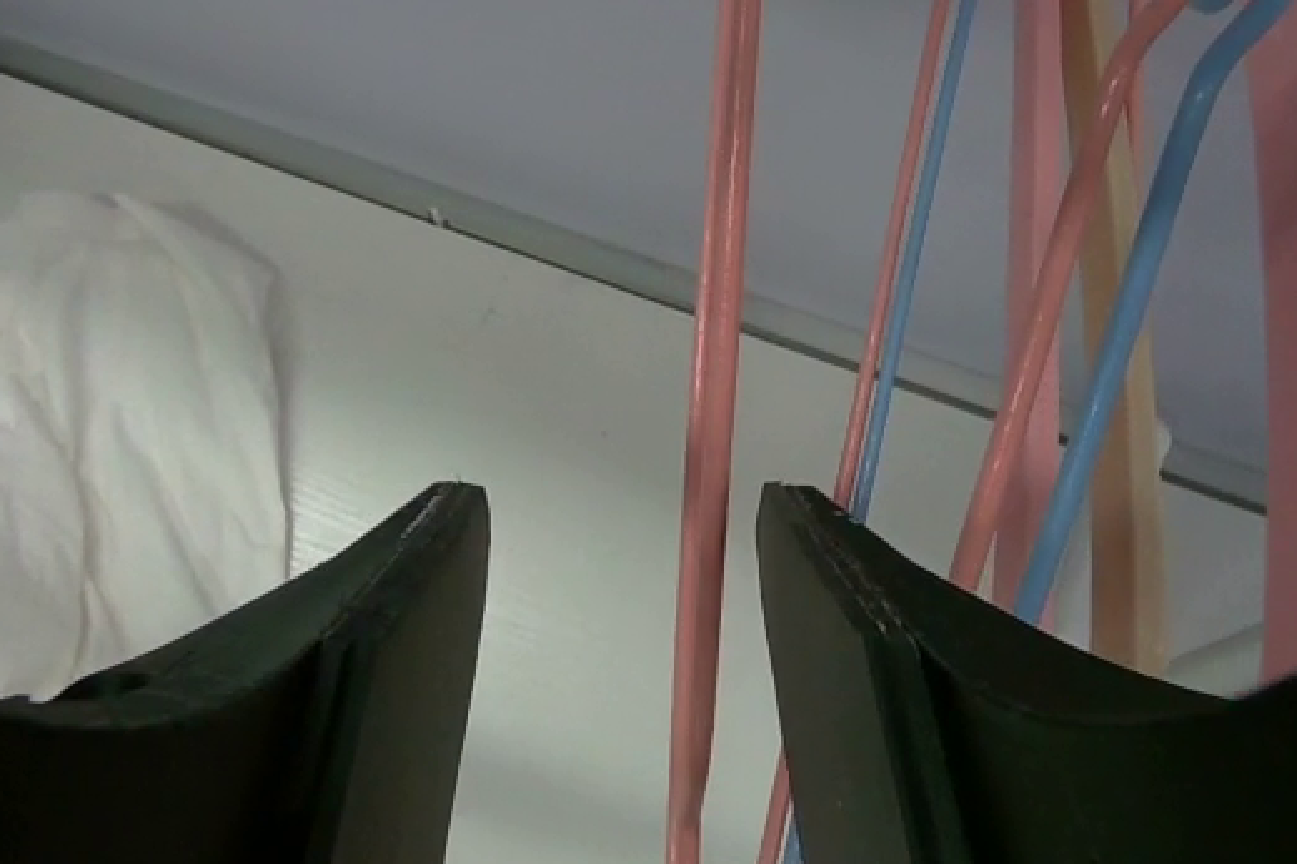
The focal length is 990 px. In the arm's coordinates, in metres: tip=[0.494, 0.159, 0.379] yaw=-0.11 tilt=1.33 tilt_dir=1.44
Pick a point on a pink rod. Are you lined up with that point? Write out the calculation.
Pink rod: pixel (937, 8)
Spot straight below the gripper: (568, 755)
Gap right in the picture ~ 0.126 m
Gap up in the picture ~ 0.236 m
Picture right, in the arm's axes = (cos(yaw), sin(yaw)) = (cos(-0.11), sin(-0.11)) = (0.994, -0.110)
Picture up, in the arm's axes = (-sin(yaw), cos(yaw)) = (0.110, 0.994)
Move = gap right * picture right + gap up * picture up = 0.126 * (0.994, -0.110) + 0.236 * (0.110, 0.994) = (0.151, 0.221) m
Goal = tip + move = (0.494, 0.159) + (0.151, 0.221) = (0.645, 0.380) m
Distance to move = sqrt(0.151**2 + 0.221**2) = 0.268 m
Lined up (within 0.02 m)? 0.268 >= 0.02, so no
